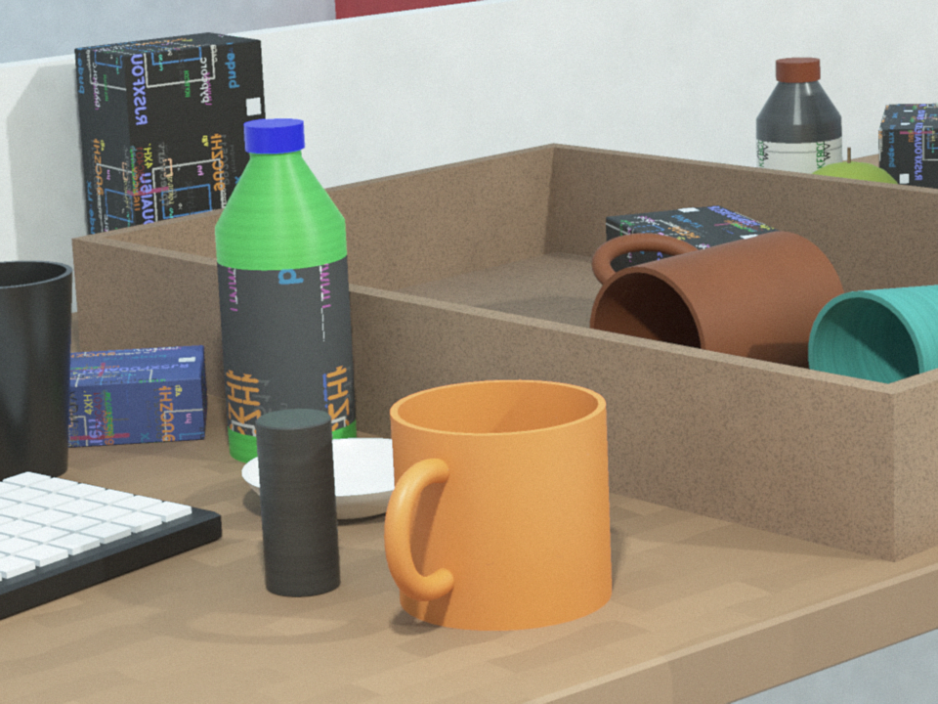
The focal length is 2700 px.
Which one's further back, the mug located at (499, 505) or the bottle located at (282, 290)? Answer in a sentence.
Comparing the mug located at (499, 505) with the bottle located at (282, 290), the object at greater depth is the bottle.
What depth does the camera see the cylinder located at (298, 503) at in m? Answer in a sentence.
The z-distance from the camera to the cylinder located at (298, 503) is 1.14 metres.
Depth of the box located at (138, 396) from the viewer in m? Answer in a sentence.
Along the camera's viewing axis, the box located at (138, 396) is 1.40 metres out.
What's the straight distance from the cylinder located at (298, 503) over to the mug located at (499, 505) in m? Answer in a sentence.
Measured in 3D, the distance from the cylinder located at (298, 503) to the mug located at (499, 505) is 0.10 metres.
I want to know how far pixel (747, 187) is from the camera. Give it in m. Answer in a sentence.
The camera is separated from pixel (747, 187) by 1.70 metres.
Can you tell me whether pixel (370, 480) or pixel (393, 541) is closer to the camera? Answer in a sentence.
Looking at pixel (370, 480) and pixel (393, 541), what sits nearer the lens is pixel (393, 541).
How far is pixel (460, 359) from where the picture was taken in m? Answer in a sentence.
Pixel (460, 359) is at a depth of 1.35 metres.
